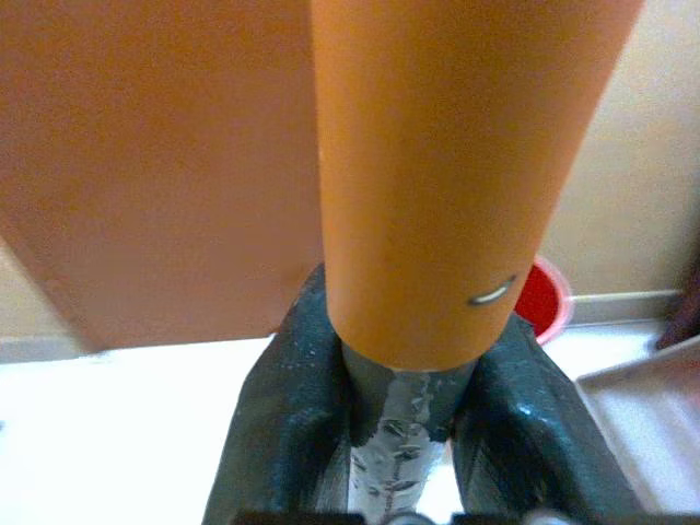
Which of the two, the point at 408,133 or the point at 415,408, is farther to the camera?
the point at 415,408

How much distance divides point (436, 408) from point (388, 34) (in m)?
0.051

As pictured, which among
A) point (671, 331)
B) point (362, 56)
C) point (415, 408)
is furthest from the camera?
point (671, 331)

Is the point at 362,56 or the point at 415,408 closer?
the point at 362,56

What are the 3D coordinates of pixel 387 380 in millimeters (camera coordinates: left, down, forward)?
(-4, 16, 62)

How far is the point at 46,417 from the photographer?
0.866 metres

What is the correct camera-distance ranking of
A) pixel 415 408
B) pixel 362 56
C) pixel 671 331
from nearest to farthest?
pixel 362 56 → pixel 415 408 → pixel 671 331

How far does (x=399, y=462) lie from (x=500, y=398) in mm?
27

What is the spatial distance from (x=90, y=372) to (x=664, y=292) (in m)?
1.240

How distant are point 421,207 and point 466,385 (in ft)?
0.103

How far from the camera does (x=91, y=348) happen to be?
94.9cm

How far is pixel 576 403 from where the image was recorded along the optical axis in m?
0.061

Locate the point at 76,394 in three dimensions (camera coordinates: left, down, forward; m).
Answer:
(0.572, 0.267, 0.897)

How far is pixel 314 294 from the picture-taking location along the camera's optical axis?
0.075 meters

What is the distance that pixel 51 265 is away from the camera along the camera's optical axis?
0.813 metres

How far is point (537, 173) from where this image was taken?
0.156 feet

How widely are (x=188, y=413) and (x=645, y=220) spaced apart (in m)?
0.953

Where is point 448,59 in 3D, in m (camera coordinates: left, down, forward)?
(-0.008, -0.018, 0.040)

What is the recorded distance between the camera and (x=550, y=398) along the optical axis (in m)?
0.060

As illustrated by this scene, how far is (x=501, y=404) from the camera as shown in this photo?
0.198 ft

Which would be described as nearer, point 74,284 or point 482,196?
point 482,196

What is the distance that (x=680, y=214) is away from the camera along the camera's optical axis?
0.839m

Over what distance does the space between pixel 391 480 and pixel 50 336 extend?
1068mm
